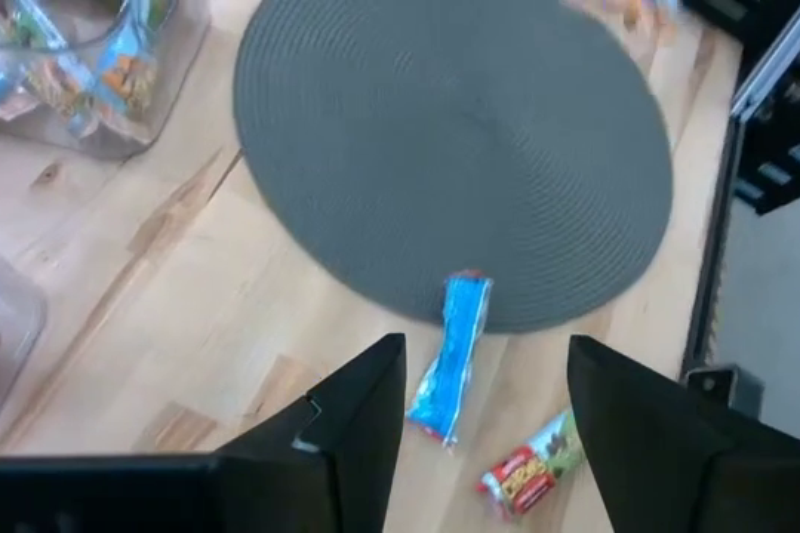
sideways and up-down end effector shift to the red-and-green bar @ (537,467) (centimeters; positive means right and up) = [+4.7, -16.2]
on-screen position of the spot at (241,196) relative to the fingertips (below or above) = above
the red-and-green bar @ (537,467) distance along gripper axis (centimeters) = 14.2
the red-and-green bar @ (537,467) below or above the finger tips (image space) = below
